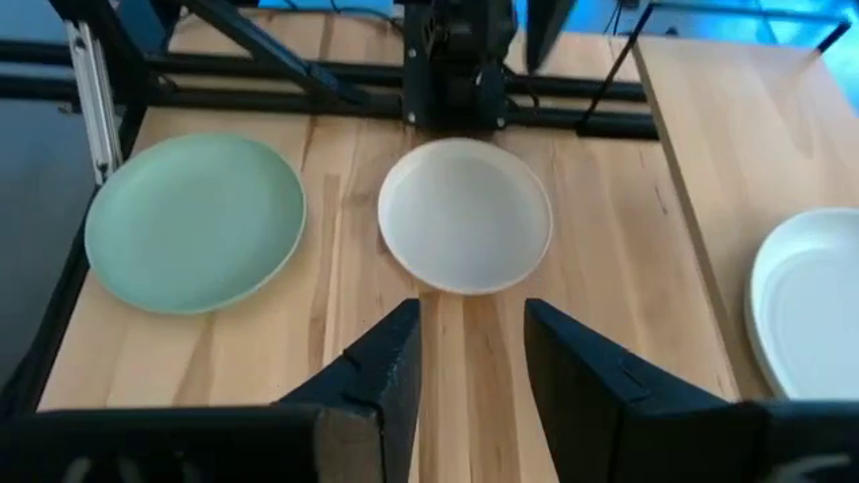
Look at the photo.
I'm wondering how far the green plate at 195,219 is from the white plate at 463,201.
[A] 283 millimetres [B] 169 millimetres
=> A
For a two-finger grasp, how wide is the white plate at 463,201?
[A] 188 millimetres [B] 385 millimetres [C] 787 millimetres
=> A
